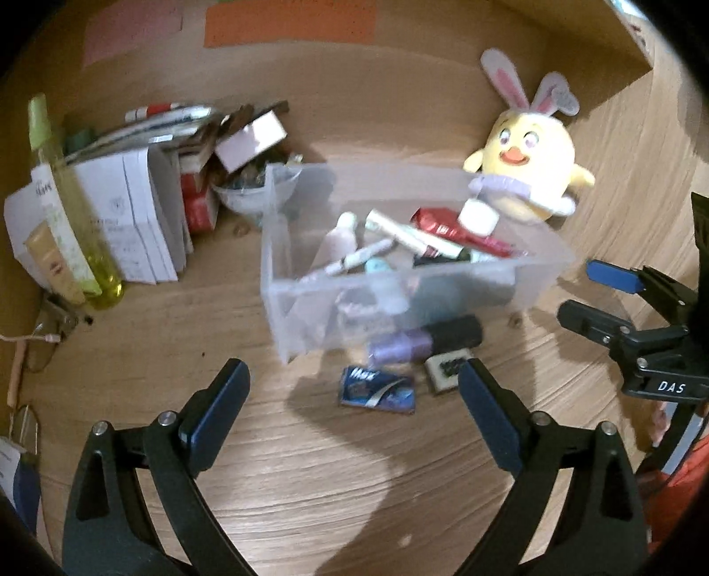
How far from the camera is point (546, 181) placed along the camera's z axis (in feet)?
0.918

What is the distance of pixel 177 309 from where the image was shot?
202 mm

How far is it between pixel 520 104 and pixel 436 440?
1.500 ft

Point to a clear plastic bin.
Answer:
(310, 310)

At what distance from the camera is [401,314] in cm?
17.8

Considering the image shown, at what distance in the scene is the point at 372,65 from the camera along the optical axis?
0.867ft

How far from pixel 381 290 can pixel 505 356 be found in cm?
13.5

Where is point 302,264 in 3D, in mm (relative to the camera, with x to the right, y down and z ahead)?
(-49, -21, 253)

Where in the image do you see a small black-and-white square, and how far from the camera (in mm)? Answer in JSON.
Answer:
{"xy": [448, 370], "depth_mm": 171}

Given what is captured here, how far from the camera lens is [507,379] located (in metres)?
0.183

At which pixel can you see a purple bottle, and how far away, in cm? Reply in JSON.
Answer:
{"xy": [401, 348], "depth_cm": 17.8}

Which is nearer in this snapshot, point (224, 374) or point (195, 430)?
point (195, 430)

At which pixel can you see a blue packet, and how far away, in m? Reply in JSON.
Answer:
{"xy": [378, 390], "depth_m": 0.167}

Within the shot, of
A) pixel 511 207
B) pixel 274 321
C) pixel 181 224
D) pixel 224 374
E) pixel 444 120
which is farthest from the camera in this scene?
pixel 444 120

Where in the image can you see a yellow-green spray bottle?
[67, 200]

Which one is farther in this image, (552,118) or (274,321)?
(552,118)

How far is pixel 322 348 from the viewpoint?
0.187 m

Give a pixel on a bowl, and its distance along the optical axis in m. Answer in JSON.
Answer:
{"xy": [257, 191], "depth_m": 0.246}

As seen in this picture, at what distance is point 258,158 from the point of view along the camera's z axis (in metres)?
0.261

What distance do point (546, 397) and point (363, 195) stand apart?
0.861 ft

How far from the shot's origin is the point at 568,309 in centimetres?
12.7

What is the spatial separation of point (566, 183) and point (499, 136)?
0.122 m

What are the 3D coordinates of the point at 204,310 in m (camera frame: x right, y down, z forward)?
(-0.127, 0.020, 0.206)
